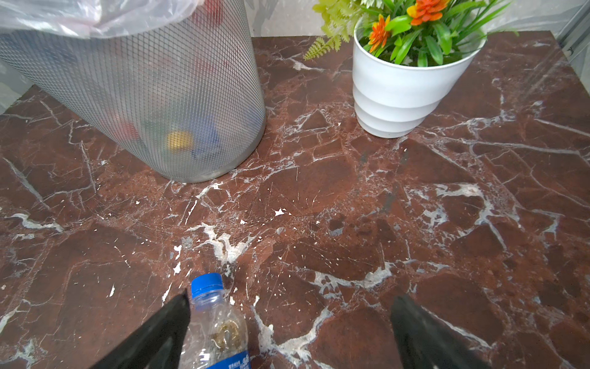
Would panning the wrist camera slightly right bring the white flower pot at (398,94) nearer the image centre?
yes
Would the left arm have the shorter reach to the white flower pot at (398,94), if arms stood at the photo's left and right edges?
no
